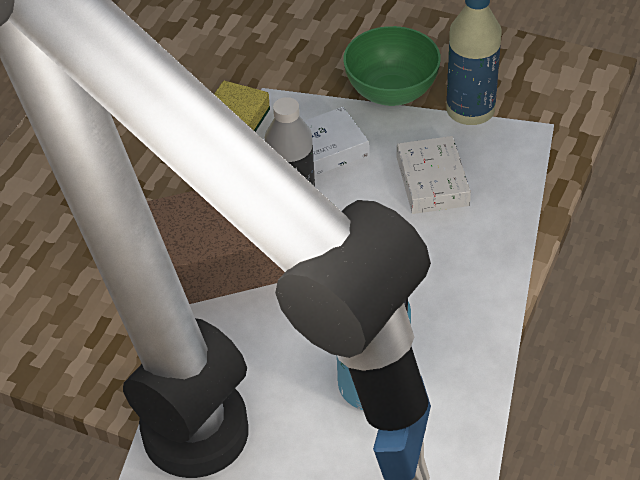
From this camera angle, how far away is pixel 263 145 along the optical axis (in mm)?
1069

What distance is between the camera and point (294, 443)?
144.9 centimetres

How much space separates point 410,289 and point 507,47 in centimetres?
84.9

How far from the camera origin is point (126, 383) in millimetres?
1358

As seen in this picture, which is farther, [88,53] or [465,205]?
[465,205]

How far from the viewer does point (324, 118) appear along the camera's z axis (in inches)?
68.44

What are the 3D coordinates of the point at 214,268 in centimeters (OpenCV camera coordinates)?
(-12.1, 3.3, 154.4)

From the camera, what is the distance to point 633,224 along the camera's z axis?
2749 millimetres

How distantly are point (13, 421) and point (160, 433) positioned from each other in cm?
117.8

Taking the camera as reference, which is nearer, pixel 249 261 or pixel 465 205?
pixel 249 261

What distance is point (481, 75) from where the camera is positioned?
1.694 m

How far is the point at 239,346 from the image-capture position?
1536mm

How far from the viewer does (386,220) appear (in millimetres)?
1074

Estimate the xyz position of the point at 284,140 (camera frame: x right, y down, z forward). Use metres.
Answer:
(-0.041, -0.116, 1.577)

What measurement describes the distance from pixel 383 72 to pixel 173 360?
65.1cm

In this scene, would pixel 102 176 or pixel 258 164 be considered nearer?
pixel 258 164

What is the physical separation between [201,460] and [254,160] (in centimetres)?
45.8
